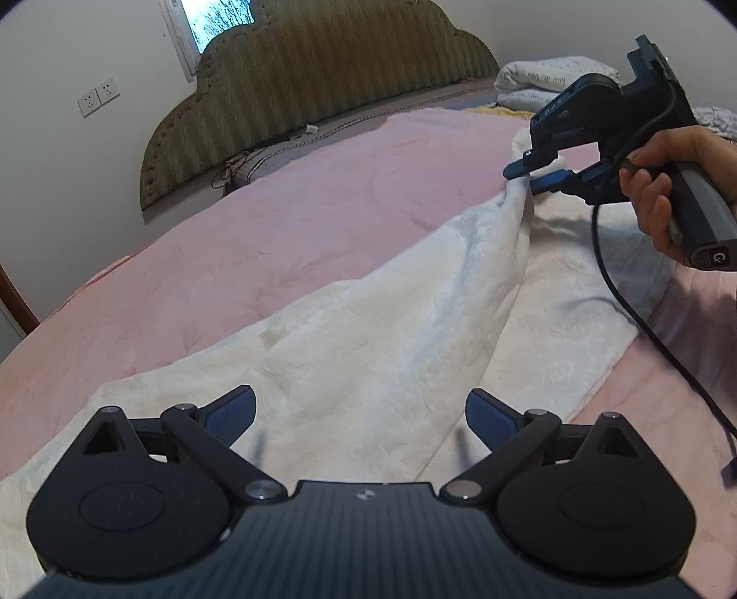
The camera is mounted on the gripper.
**Question:** I want to know how far the padded headboard @ column 299, row 92 is from the camera. Roughly is fine.
**Answer:** Around 1264mm.

**Question:** Does the pants @ column 368, row 350 appear deeper in the image than point column 224, row 214?
**Answer:** No.

**Question:** depth of point column 171, row 206
Roughly is fine.
**Answer:** Looks like 1213mm.

**Question:** Camera-wise, point column 280, row 179 or point column 73, row 261, which is closer?
**Answer:** The nearer one is point column 280, row 179.

